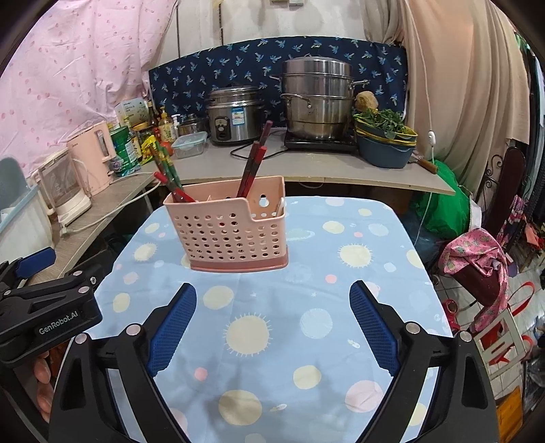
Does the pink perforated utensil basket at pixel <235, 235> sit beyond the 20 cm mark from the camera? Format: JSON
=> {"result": true}
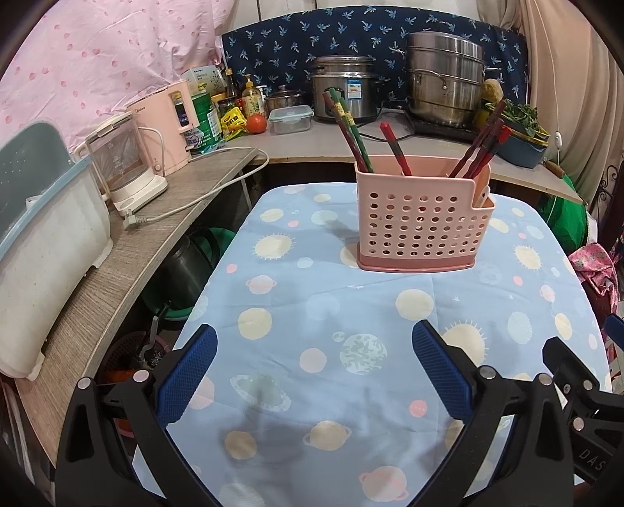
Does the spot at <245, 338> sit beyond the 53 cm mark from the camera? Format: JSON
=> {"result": false}
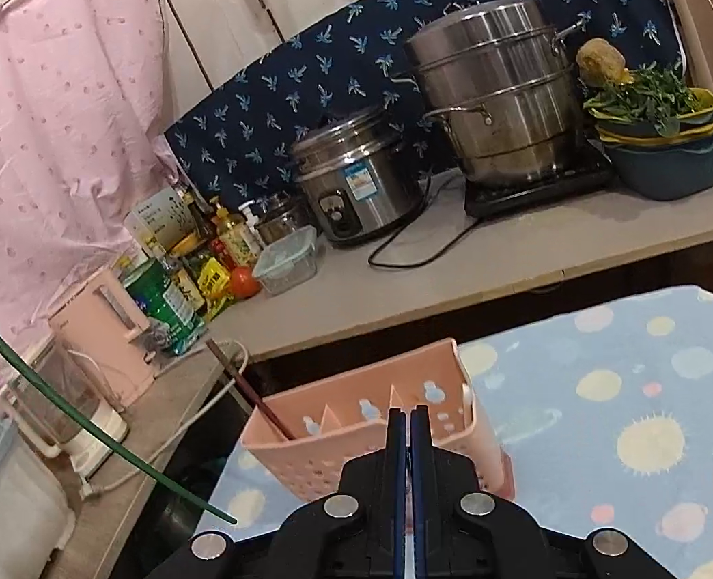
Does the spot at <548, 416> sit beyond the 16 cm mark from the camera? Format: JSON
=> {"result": true}
